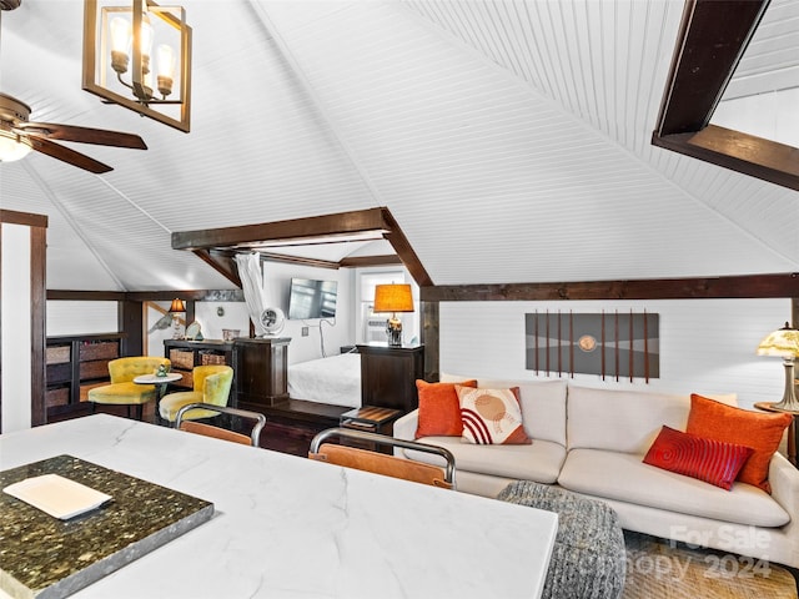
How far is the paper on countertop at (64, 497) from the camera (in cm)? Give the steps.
Endpoints: (3, 490), (112, 499)
Actual size: about 25.3 cm
Size in pixels = sqrt((112 - 3)^2 + (499 - 490)^2) = 109 px
Focal length: about 420 px
Depth = focal length * actual size / size in pixels = 420 * 25.3 / 109 = 97.5 cm
